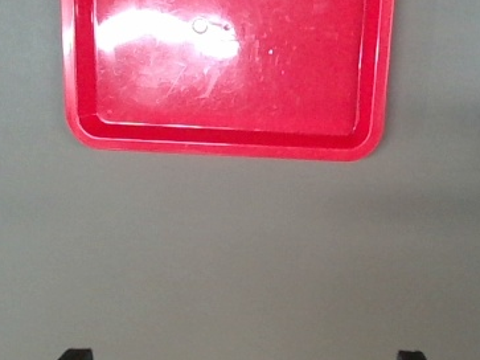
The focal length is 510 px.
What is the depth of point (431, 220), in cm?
58.4
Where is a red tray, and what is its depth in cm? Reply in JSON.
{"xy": [228, 7], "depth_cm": 53.7}
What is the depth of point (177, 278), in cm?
60.9
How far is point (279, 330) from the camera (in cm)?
62.0
